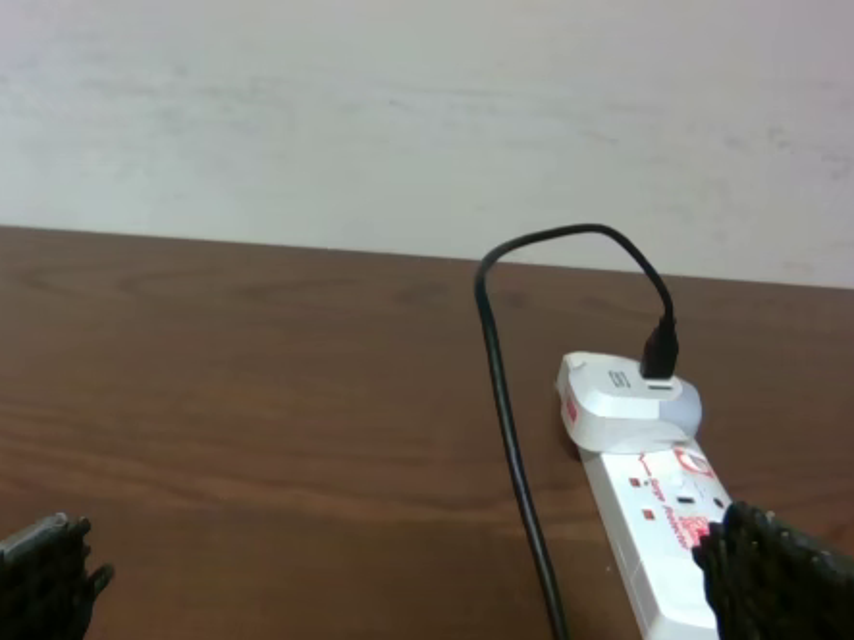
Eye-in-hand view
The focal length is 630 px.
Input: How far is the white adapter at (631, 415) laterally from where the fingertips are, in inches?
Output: right: 5.1 in
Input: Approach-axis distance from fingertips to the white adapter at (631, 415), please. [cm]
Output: about 21.3 cm
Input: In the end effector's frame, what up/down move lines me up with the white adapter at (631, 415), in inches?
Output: down: 3.9 in
